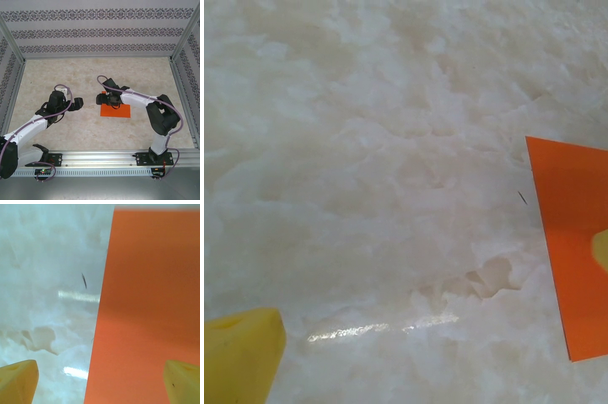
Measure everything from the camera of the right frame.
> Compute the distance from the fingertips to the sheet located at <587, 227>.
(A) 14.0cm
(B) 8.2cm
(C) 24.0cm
(C)
